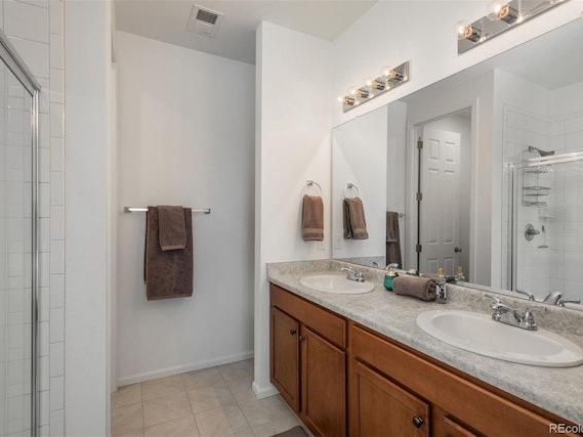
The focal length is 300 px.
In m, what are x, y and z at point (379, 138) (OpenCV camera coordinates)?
(0.59, -0.53, 2.03)

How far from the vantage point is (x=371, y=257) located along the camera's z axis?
6.77 feet

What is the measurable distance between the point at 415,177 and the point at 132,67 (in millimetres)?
2194

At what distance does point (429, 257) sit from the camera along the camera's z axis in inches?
65.5

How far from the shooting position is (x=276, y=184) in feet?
7.06

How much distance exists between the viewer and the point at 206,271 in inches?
100

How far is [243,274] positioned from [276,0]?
6.74ft

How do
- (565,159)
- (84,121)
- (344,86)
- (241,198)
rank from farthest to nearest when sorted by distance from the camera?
(241,198), (344,86), (84,121), (565,159)

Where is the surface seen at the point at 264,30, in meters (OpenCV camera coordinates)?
(-0.19, -1.32, 2.12)

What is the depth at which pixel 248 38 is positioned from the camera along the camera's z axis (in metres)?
2.32

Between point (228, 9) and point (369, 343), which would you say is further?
point (228, 9)

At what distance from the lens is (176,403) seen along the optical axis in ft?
6.65

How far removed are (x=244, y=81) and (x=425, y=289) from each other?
2.25 m

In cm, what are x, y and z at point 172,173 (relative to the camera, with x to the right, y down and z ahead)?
(-95, -36, 242)

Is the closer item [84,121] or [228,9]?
[84,121]

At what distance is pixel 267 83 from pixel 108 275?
1.57 m

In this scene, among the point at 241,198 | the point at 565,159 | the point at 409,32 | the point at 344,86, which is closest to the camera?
the point at 565,159

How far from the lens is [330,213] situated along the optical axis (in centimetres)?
234

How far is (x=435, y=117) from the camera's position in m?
1.64

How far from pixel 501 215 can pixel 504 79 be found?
59cm

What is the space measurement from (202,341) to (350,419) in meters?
1.57

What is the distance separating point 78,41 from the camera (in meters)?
1.35
